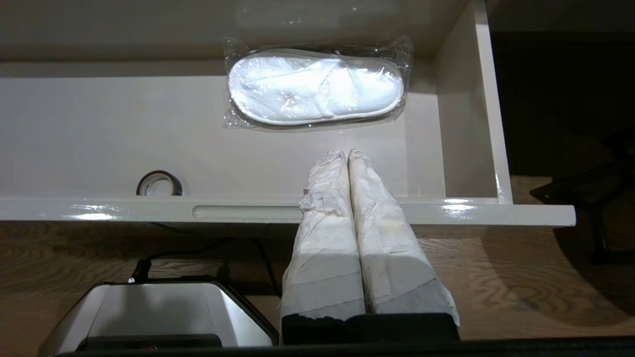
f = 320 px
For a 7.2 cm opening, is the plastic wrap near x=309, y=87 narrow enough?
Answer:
Nope
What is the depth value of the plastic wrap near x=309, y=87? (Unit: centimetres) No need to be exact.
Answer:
About 50 cm.
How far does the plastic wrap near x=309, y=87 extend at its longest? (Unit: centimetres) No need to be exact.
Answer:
My estimate is 28 cm.
